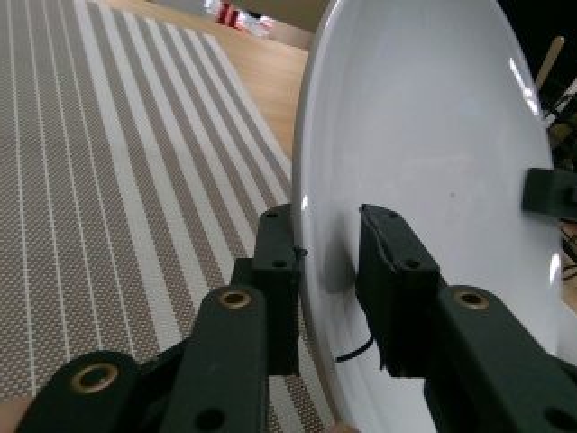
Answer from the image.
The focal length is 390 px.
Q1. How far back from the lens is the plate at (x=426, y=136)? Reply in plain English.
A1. 17 cm or so.

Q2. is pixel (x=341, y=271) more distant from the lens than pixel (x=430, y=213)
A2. No

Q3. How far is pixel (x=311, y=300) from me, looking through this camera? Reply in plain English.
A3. 9 cm.

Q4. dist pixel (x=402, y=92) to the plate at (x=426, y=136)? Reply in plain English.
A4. 2 cm or so.

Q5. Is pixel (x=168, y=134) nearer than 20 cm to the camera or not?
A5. No

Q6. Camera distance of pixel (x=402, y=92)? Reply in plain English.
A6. Looks like 16 cm.

